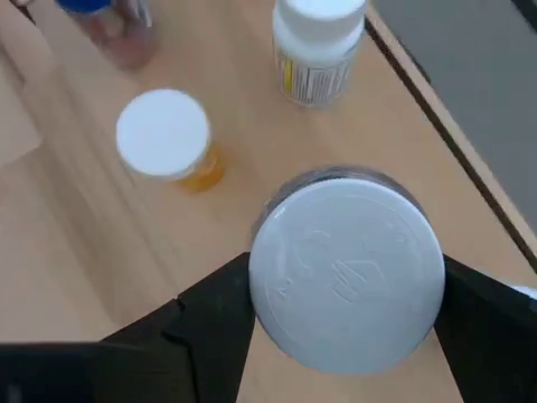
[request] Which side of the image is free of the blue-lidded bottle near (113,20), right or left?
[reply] right
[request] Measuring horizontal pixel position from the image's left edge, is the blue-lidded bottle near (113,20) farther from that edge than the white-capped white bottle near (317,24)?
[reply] no
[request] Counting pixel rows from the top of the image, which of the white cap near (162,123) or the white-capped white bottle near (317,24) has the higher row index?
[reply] the white cap
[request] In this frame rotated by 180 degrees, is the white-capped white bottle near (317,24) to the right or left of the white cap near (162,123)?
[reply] left
